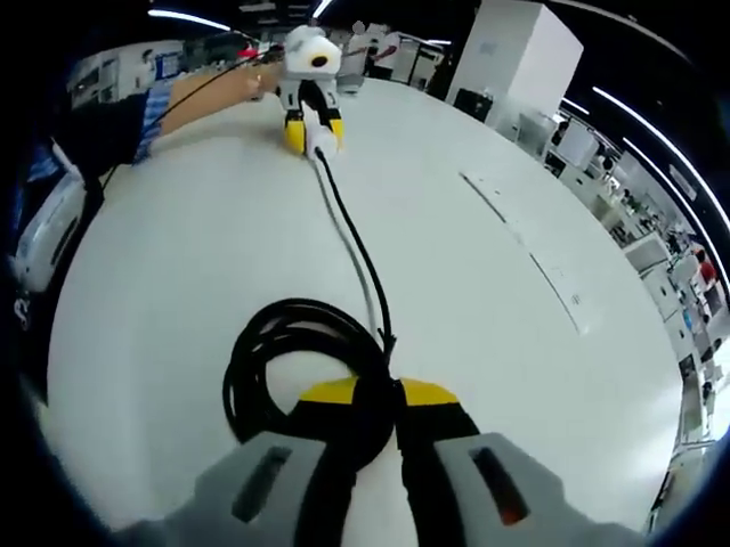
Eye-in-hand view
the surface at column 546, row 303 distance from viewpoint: 21 cm
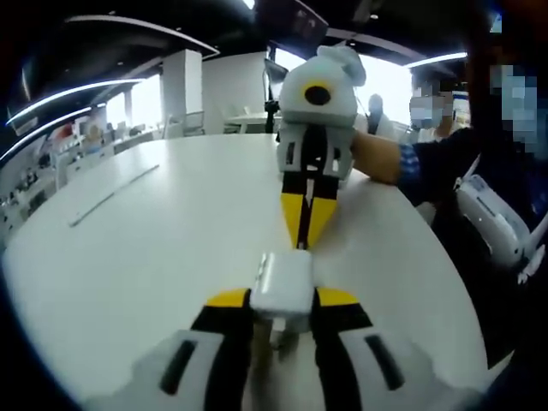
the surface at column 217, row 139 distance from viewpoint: 71 cm
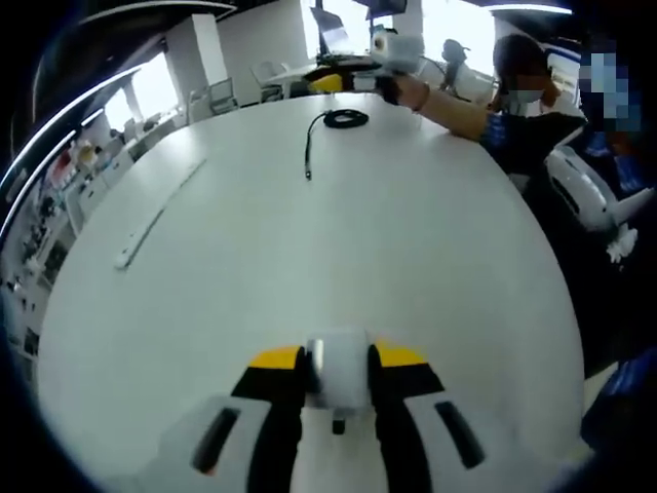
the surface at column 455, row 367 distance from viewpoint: 12 cm
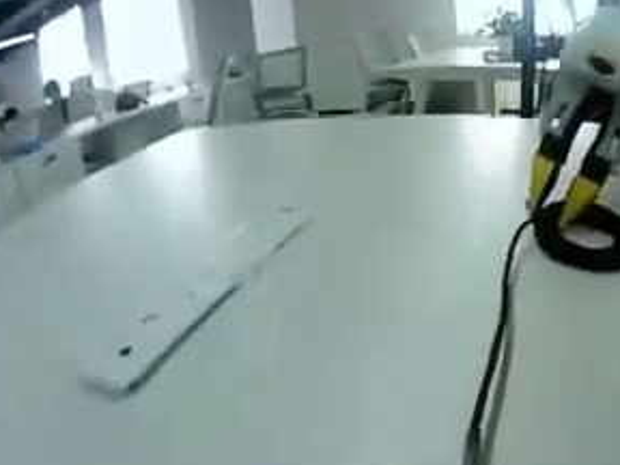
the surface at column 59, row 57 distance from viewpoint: 611 cm
